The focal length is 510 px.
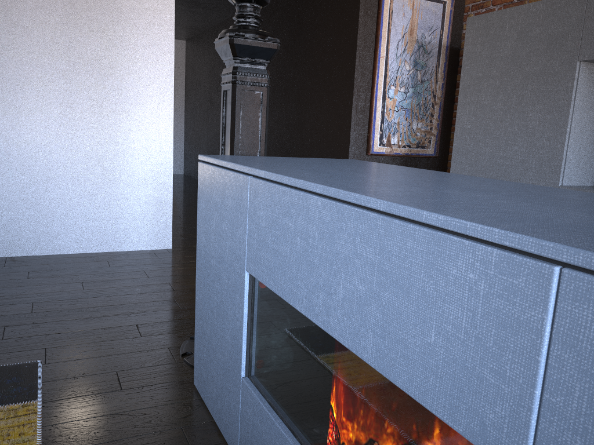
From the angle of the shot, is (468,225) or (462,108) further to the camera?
(462,108)

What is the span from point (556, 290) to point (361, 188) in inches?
18.2

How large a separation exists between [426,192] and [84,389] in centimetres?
147

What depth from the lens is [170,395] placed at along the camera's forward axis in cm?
180

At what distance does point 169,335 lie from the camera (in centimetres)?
231

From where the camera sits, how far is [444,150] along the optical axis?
16.0 feet

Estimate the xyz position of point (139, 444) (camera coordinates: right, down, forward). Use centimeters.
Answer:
(-46, 65, 152)

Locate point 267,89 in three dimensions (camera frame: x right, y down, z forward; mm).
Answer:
(-112, -521, 1964)

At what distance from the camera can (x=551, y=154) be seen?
312 cm

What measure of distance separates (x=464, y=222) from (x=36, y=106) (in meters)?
3.39

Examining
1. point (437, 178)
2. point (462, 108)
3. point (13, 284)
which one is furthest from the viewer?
point (462, 108)

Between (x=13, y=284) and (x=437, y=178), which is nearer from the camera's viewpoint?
(x=437, y=178)

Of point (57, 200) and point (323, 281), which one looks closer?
point (323, 281)

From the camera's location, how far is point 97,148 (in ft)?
11.6

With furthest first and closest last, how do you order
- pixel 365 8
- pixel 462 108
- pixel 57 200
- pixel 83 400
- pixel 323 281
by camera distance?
pixel 365 8 > pixel 462 108 > pixel 57 200 > pixel 83 400 > pixel 323 281

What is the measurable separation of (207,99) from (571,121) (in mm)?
6116

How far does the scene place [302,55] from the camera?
5161 millimetres

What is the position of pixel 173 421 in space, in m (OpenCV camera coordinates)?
(-0.40, 0.63, 1.65)

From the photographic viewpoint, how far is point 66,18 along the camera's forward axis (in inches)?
131

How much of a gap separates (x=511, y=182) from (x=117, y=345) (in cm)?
169

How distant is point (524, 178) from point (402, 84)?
62.3 inches

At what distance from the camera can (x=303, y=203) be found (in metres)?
1.03

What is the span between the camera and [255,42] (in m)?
1.88
